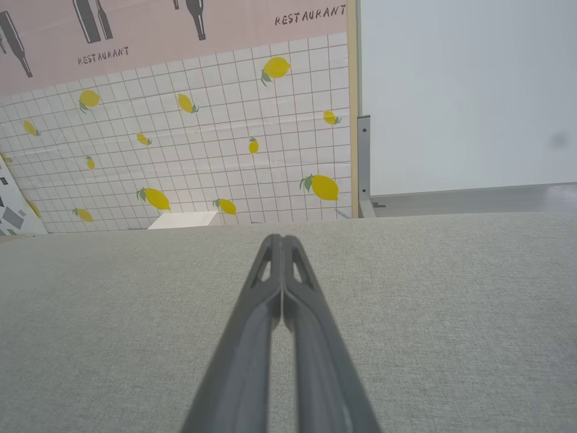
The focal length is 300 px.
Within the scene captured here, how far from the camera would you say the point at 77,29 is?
2.525 feet

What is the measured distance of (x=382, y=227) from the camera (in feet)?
1.346

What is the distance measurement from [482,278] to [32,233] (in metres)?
1.552

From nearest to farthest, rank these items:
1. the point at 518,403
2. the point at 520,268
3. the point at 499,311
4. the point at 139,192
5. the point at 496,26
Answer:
the point at 518,403 → the point at 499,311 → the point at 520,268 → the point at 496,26 → the point at 139,192

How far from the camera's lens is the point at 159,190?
998mm

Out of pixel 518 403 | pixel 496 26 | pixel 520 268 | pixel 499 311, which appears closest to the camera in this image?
pixel 518 403

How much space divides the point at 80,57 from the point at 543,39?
130.3 centimetres

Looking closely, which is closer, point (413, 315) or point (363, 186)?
point (413, 315)

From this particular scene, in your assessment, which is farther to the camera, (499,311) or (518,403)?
(499,311)

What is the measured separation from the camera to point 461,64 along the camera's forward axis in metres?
0.866

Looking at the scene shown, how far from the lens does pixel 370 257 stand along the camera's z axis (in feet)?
1.124

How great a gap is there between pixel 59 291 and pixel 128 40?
73.5 centimetres

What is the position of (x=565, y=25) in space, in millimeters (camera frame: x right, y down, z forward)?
(745, -513, 790)

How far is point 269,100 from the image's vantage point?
818mm

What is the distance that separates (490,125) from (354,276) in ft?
2.954

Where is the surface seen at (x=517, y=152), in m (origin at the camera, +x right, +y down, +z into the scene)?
(0.729, -0.204, 0.965)

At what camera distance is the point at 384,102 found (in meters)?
0.939

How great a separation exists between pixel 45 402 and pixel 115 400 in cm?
6.3

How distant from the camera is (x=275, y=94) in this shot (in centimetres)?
80.8

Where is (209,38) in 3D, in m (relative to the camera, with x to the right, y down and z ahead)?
(-0.206, -0.468, 0.757)

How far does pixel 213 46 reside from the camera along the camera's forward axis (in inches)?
30.08

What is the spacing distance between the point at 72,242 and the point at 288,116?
23.79 inches
